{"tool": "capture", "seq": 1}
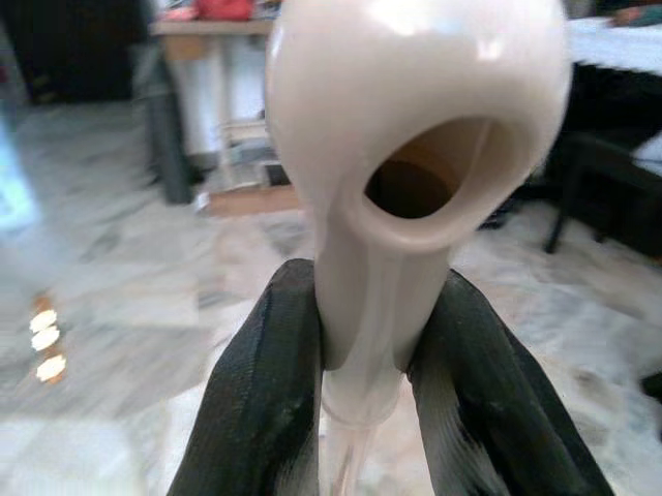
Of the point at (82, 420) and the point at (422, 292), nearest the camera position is the point at (422, 292).
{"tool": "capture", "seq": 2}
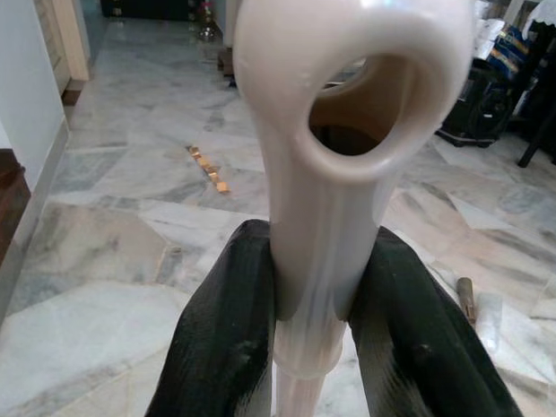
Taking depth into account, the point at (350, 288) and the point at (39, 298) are 109.1 cm apart.
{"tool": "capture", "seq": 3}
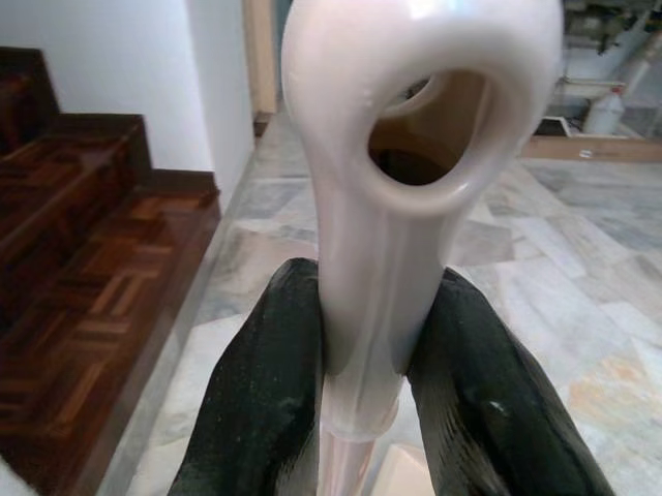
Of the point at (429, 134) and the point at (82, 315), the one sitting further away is the point at (82, 315).
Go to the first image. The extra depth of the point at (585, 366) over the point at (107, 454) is 21.5 cm.
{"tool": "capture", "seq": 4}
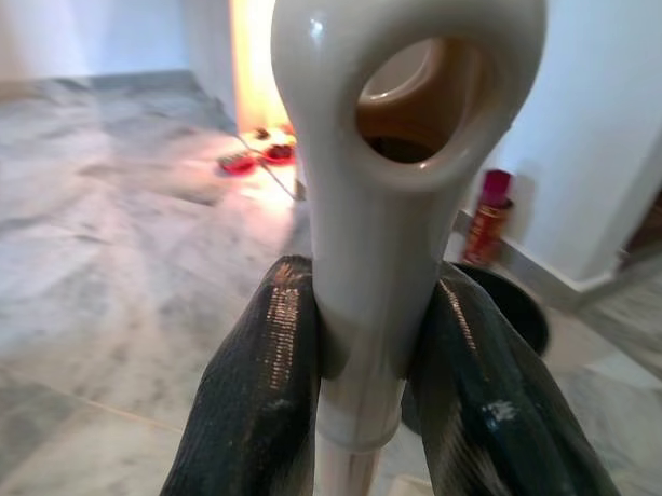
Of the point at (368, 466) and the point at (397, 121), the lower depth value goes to the point at (397, 121).
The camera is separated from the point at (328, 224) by 6.3 cm.
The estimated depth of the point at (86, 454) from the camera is 85.1 cm.
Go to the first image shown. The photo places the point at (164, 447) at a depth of 86.7 cm.
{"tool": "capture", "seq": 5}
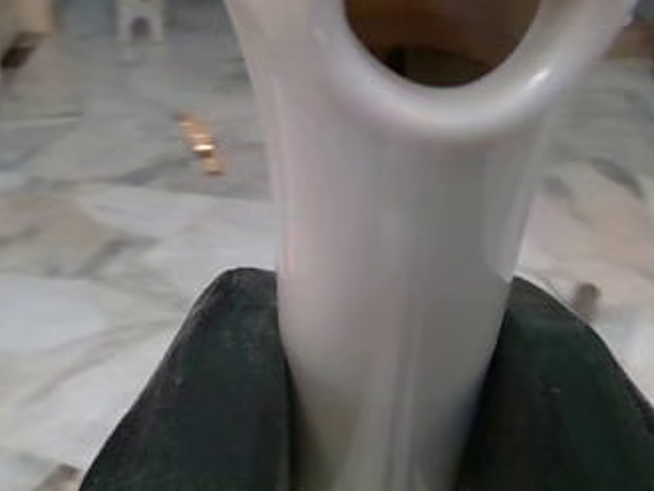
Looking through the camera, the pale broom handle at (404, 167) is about 5.9 cm away.
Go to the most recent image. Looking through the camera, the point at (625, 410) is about 6.9 cm away.
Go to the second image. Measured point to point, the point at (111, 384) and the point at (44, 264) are 43.2 cm apart.
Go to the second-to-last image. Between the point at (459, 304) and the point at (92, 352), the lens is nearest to the point at (459, 304).
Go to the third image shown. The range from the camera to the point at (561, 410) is 6.2 cm.
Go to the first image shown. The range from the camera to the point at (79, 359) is 103.9 cm.
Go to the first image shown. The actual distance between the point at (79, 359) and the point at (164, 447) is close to 35.8 cm.
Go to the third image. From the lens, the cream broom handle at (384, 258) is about 6.2 cm away.
